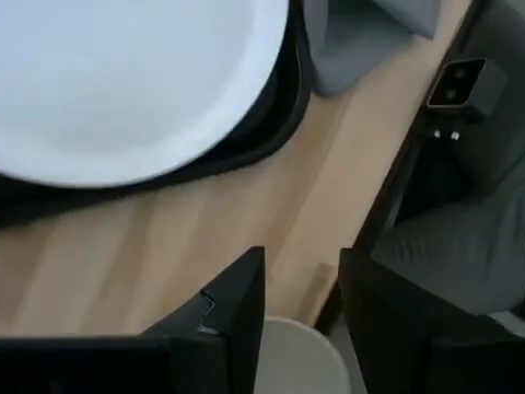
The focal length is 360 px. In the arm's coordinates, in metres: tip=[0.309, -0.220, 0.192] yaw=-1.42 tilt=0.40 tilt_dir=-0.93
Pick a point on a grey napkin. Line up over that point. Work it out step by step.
Grey napkin: pixel (359, 29)
Going straight down, the gripper lands at: (198, 185)
Gap right in the image ≈ 0.144 m
Gap up in the image ≈ 0.135 m
Image right, in the arm's axes = (cos(yaw), sin(yaw)) = (cos(-1.42), sin(-1.42)) = (0.150, -0.989)
Image up, in the arm's axes = (-sin(yaw), cos(yaw)) = (0.989, 0.150)
Move = gap right × image right + gap up × image up = 0.144 × (0.150, -0.989) + 0.135 × (0.989, 0.150) = (0.155, -0.122) m
Target = tip + move = (0.309, -0.220) + (0.155, -0.122) = (0.464, -0.342) m
Length of the move = √(0.155² + (-0.122)²) = 0.197 m
Already lined up (within 0.02 m)? 0.197 ≥ 0.02, so no
